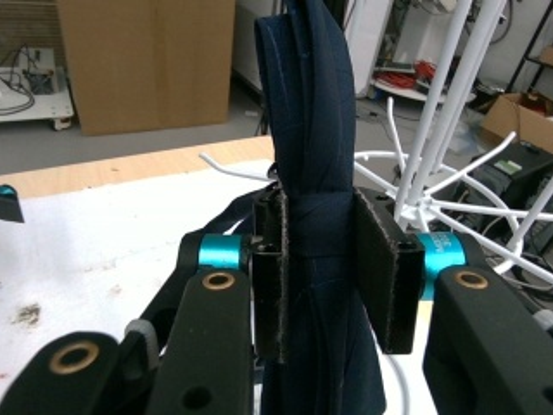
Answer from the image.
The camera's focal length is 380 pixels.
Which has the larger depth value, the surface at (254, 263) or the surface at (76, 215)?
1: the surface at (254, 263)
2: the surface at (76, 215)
2
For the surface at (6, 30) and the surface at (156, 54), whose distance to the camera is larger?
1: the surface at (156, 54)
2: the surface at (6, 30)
2
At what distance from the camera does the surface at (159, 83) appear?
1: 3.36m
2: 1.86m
2
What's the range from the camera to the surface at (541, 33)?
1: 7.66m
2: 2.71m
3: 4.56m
2
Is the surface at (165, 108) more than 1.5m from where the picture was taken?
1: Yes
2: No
1
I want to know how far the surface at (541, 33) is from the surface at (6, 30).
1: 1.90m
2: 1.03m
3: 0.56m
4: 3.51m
4
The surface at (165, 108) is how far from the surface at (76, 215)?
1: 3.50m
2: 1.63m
2
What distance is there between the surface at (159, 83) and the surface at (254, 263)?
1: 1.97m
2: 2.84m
1
